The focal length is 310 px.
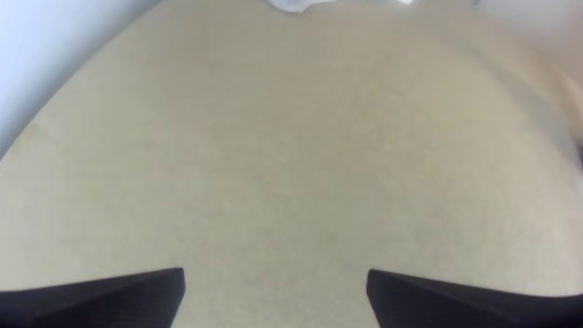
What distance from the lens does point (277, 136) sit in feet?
0.882

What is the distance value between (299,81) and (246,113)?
0.218 ft

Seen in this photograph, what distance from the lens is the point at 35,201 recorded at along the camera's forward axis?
213 mm

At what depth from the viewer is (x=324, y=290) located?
207 millimetres

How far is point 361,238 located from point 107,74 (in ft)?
1.009

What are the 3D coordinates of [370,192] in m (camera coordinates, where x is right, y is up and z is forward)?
(0.065, -0.023, 0.251)

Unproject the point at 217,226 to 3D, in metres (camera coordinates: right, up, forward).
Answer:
(-0.055, -0.046, 0.223)

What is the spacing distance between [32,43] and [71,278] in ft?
1.352

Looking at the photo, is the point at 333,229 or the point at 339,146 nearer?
the point at 333,229

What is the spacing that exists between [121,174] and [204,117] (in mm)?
89

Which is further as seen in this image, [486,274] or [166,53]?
[166,53]

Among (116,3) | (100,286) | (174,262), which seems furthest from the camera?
(116,3)

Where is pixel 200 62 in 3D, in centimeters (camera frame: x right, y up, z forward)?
(-9.4, 10.8, 30.8)

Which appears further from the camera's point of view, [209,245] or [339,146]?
[339,146]

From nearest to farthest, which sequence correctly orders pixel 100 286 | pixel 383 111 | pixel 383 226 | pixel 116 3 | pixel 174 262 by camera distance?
pixel 100 286
pixel 174 262
pixel 383 226
pixel 383 111
pixel 116 3

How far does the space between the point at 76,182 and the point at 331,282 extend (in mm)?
230

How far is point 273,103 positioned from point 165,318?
0.229m

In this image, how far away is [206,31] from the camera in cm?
33.7

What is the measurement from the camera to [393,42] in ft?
1.185

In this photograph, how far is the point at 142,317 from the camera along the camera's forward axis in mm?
72

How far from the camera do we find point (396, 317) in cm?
8.4

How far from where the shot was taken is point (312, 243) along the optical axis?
22.4 centimetres

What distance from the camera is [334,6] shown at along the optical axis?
15.30 inches
